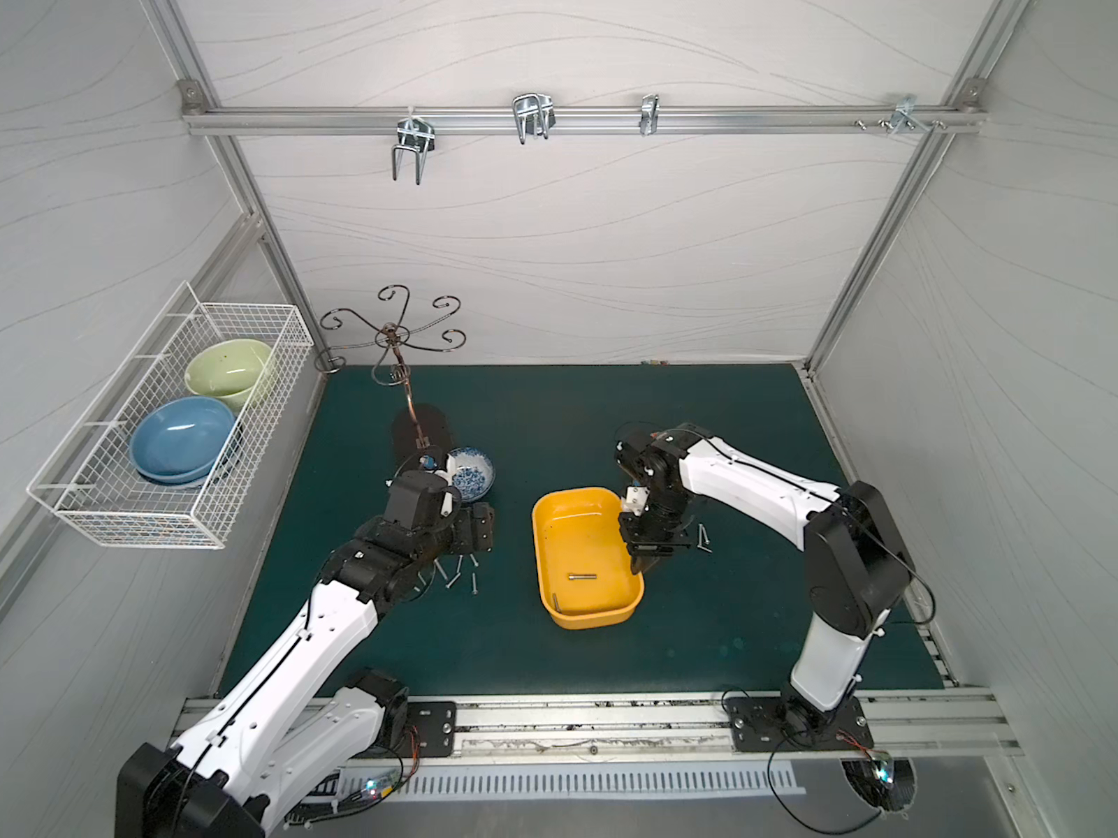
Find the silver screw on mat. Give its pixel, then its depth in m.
(458, 570), 0.909 m
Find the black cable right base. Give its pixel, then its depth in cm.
(729, 689), 76.3 cm
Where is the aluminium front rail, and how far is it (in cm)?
(562, 726), 76.7 cm
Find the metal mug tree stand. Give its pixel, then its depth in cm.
(394, 366), 92.8 cm
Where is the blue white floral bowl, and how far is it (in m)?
(474, 472), 1.028 m
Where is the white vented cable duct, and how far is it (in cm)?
(691, 779), 71.7 cm
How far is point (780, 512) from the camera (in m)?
0.531
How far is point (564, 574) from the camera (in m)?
0.895
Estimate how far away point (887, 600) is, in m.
0.499
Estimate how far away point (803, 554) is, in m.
0.502
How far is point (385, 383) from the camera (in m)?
0.751
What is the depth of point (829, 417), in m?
1.201
